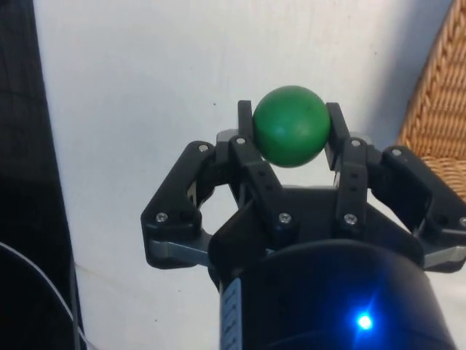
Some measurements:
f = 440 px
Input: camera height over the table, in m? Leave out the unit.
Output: 0.441
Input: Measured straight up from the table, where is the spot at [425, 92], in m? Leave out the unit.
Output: 0.064
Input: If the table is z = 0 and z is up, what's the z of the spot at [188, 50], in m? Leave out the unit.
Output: 0.000
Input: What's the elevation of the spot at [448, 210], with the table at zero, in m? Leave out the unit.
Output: 0.321
